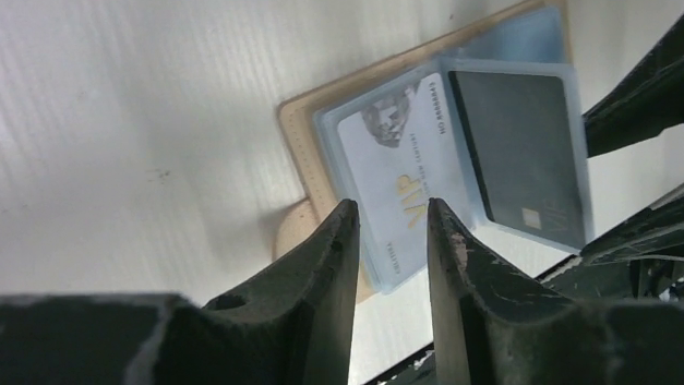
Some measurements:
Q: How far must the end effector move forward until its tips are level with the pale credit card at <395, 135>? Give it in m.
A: About 0.05 meters.
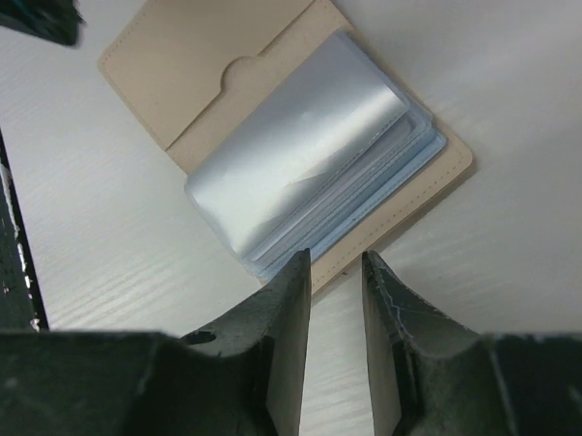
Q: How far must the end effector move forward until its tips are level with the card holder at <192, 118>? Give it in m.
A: About 0.09 meters.
